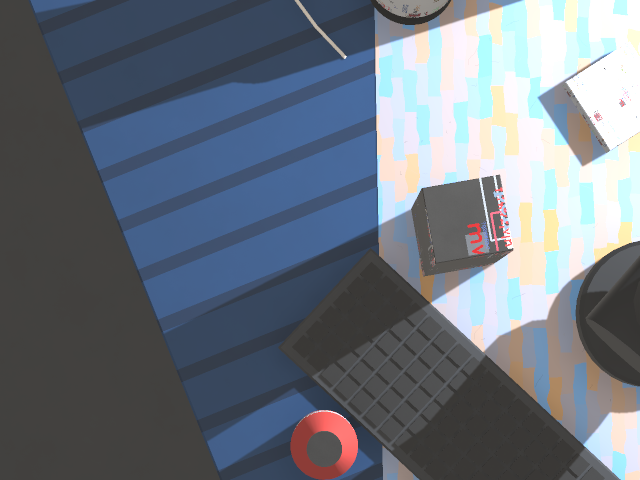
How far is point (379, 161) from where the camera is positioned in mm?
1954

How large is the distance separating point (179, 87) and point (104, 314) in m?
0.661

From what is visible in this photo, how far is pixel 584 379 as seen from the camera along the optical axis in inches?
76.36

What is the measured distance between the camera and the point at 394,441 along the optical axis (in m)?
1.922

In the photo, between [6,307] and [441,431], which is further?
[6,307]

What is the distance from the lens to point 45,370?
100.63 inches

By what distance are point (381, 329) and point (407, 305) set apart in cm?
3.4

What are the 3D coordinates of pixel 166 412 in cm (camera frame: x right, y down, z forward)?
(-19.3, 21.7, 255.2)

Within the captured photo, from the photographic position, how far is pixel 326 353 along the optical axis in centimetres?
192.8

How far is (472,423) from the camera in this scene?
192.0 cm

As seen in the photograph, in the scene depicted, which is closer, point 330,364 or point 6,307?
point 330,364

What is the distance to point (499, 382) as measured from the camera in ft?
6.309

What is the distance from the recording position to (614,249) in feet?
6.392

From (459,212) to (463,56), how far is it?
0.885 ft

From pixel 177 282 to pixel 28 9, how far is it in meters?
0.761

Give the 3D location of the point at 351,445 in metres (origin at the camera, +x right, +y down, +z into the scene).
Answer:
(0.028, 0.181, 1.782)

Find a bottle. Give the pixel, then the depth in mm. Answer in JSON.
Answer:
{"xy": [324, 445], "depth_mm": 1706}
